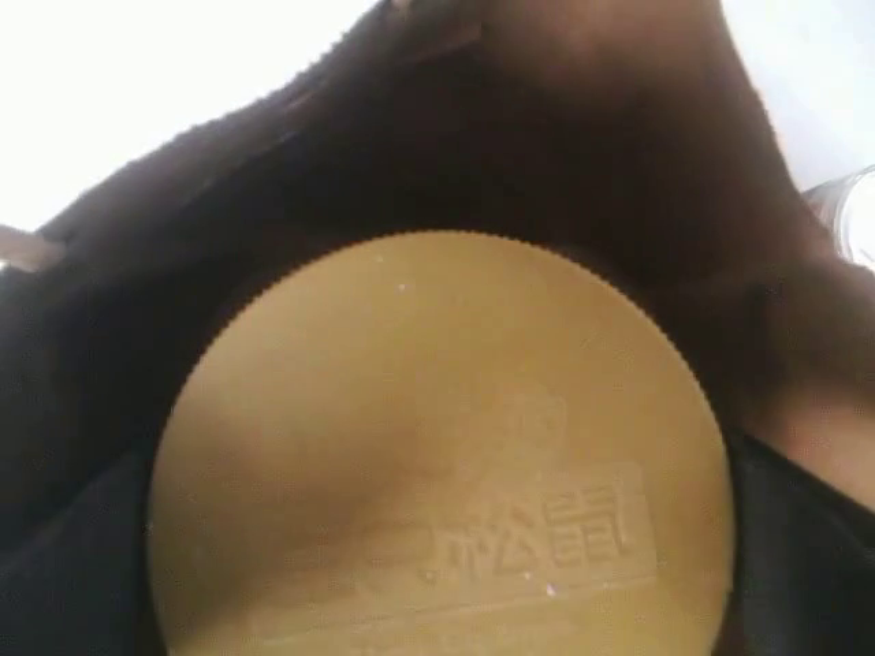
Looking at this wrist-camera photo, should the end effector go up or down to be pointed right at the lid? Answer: up
